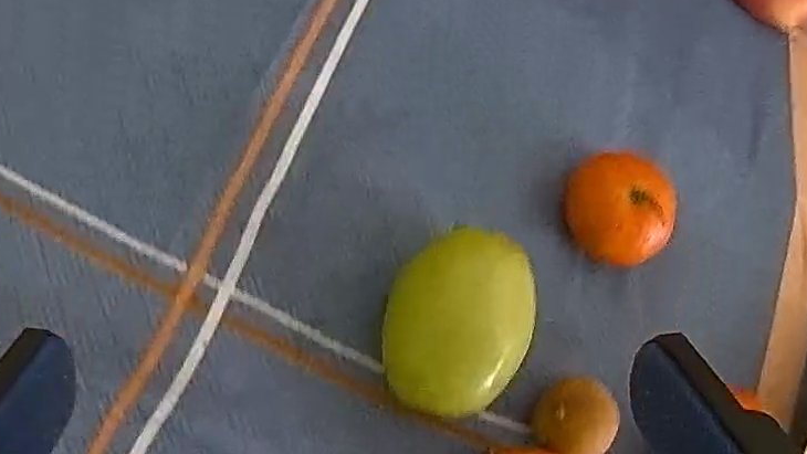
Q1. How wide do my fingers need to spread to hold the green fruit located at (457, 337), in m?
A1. 0.039 m.

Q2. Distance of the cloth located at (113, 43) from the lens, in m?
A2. 0.200 m.

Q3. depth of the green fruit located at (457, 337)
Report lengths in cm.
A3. 16.3 cm.

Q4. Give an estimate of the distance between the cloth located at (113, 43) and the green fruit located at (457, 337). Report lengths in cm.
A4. 13.2 cm.

